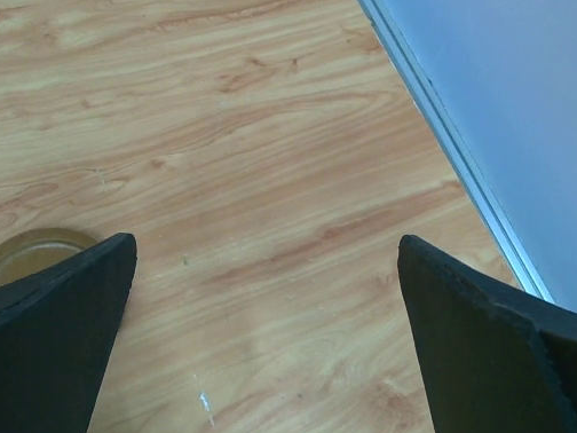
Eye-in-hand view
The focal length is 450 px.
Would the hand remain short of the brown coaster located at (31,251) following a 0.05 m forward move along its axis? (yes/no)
Yes.

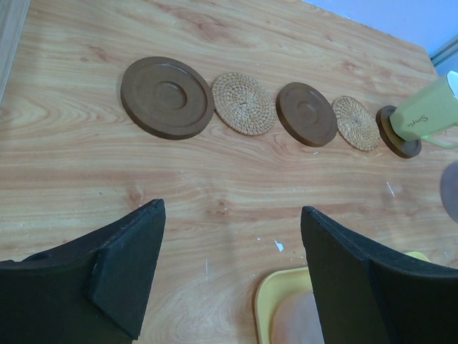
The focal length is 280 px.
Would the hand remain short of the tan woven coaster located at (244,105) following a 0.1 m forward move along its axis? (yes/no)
Yes.

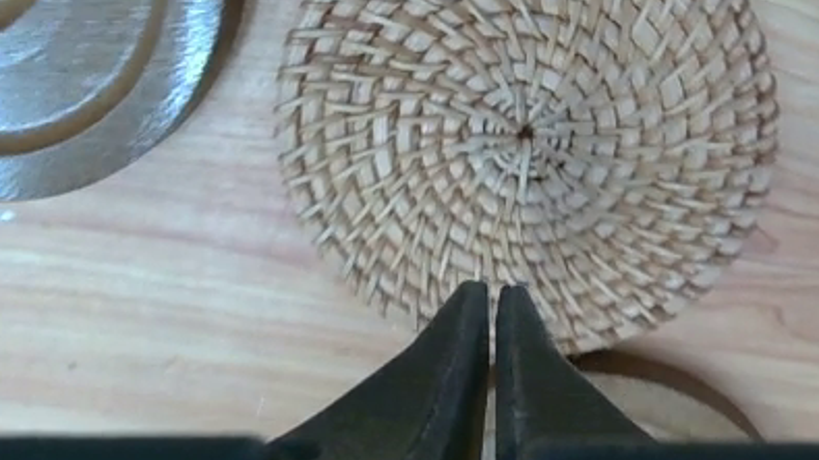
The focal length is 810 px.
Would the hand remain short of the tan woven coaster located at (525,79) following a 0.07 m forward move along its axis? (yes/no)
No.

